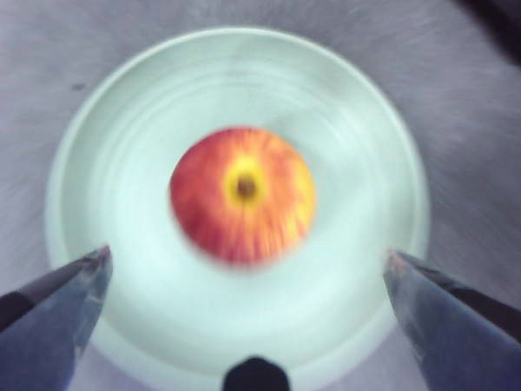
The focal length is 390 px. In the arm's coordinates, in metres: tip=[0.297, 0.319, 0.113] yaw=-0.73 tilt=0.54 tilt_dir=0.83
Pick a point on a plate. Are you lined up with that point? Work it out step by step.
Plate: pixel (139, 129)
Going straight down, the gripper lands at: (248, 254)
Error right in the image ~ -0.067 m
Error up in the image ~ 0.074 m
Image right, in the arm's axes = (cos(yaw), sin(yaw)) = (cos(-0.73), sin(-0.73)) = (0.745, -0.667)
Image up, in the arm's axes = (-sin(yaw), cos(yaw)) = (0.667, 0.745)
Move = error right * image right + error up * image up = -0.067 * (0.745, -0.667) + 0.074 * (0.667, 0.745) = (-0.001, 0.100) m
Target = tip + move = (0.297, 0.319) + (-0.001, 0.100) = (0.296, 0.419) m
Distance to move = sqrt((-0.001)**2 + 0.100**2) = 0.100 m
Lined up (within 0.02 m)? 0.100 >= 0.02, so no
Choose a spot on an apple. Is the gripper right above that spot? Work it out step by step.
Apple: pixel (243, 195)
Going straight down, the gripper lands at: (248, 254)
Error right in the image ~ -0.003 m
Error up in the image ~ 0.026 m
Image right, in the arm's axes = (cos(yaw), sin(yaw)) = (cos(-0.73), sin(-0.73)) = (0.745, -0.667)
Image up, in the arm's axes = (-sin(yaw), cos(yaw)) = (0.667, 0.745)
Move = error right * image right + error up * image up = -0.003 * (0.745, -0.667) + 0.026 * (0.667, 0.745) = (0.015, 0.021) m
Target = tip + move = (0.297, 0.319) + (0.015, 0.021) = (0.312, 0.340) m
Distance to move = sqrt(0.015**2 + 0.021**2) = 0.026 m
Lined up (within 0.02 m)? 0.026 >= 0.02, so no
